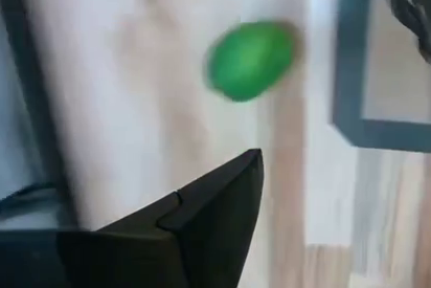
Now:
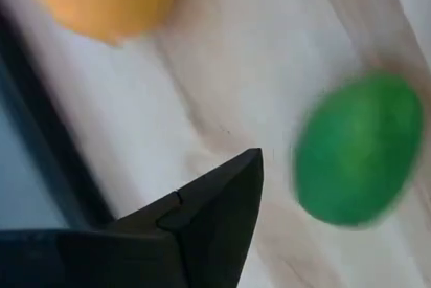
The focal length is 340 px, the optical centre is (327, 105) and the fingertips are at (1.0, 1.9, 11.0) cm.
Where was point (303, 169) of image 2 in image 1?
[217, 58]
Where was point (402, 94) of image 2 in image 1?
[285, 42]
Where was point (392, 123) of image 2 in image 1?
[273, 56]
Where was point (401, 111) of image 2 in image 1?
[281, 51]
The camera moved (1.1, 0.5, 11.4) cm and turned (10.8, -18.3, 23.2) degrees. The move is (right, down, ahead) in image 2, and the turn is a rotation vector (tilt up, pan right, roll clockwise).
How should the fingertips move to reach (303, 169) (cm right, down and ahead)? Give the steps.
Match in image 1: (217, 58)
Lens distortion: small
With the camera's turn undone = (217, 58) rotated by (-10.8, 18.3, -23.2) degrees = (330, 145)
Shift in x = 330 - 303 = 27 px
Pixels from centre = 330 - 327 = 3 px
Depth = (focal length * move right - pixels from centre * move ahead) / shift = (340 * 1.1 - 3 * 11.4) / 27 = (374 - 34.2) / 27 = 339.8 / 27 = 12.6 cm
Right of the camera = (x - centre x) * depth / focal length = (303 - 327) * 12.6 / 340 = -0.9 cm
Down from the camera = (y - centre y) * depth / focal length = (169 - 105) * 12.6 / 340 = 2.4 cm
Offset = (right, down, depth) - fingertips = (-0.9, 2.4, 12.6) - (1.0, 1.9, 11.0) = (-1.9, 0.5, 1.6) cm
Would the fingertips close on that exact spot? maybe
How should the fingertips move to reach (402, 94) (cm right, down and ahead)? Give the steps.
Match in image 1: (285, 42)
Lens distortion: small, but the parallax is too slight for a reliable depth
Depth by eye ≈ 12.8 cm
Right of the camera = (x - centre x) * depth / focal length = (402 - 327) * 12.8 / 340 = 2.8 cm
Down from the camera = (y - centre y) * depth / focal length = (94 - 105) * 12.8 / 340 = -0.4 cm
Offset = (right, down, depth) - fingertips = (2.8, -0.4, 12.8) - (1.0, 1.9, 11.0) = (1.8, -2.3, 1.8) cm
Would the fingertips close on that exact spot? no
